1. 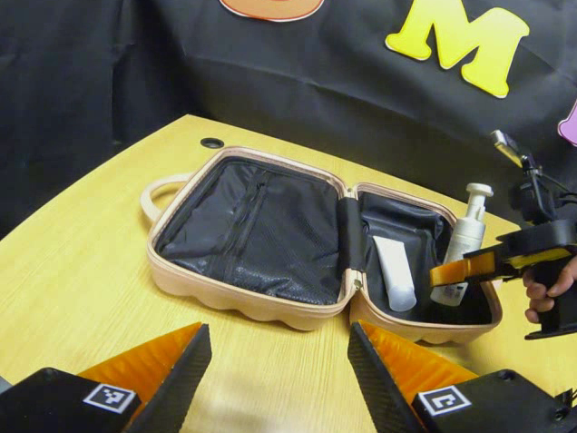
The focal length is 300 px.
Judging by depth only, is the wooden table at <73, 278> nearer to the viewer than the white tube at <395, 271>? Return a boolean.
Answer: True
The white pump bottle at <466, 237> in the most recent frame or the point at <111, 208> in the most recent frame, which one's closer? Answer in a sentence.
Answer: That's the white pump bottle at <466, 237> in the most recent frame.
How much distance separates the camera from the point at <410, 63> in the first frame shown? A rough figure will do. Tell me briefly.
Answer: Roughly 54 centimetres from the viewpoint.
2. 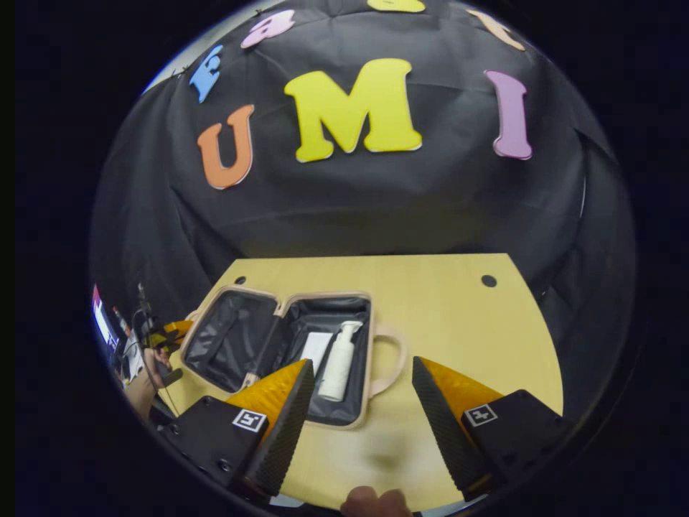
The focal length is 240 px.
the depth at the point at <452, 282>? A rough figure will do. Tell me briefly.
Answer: Roughly 60 centimetres from the viewpoint.
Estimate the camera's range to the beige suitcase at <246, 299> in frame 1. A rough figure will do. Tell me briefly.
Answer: Approximately 27 centimetres.
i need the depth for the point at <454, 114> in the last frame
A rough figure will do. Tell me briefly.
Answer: 42 centimetres from the camera.
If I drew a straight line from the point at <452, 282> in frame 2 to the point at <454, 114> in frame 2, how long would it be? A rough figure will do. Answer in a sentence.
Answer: My estimate is 54 centimetres.
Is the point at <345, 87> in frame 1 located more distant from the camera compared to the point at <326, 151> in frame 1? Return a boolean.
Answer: False
